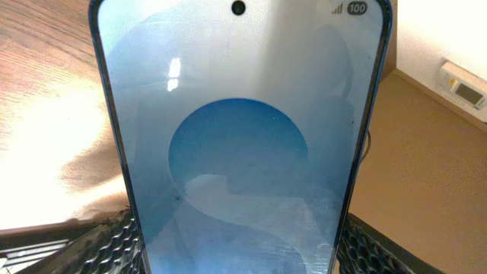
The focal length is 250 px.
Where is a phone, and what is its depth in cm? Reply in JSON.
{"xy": [240, 78], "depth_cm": 6.8}
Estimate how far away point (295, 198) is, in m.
0.08
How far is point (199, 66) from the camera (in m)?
0.07
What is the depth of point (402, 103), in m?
0.81
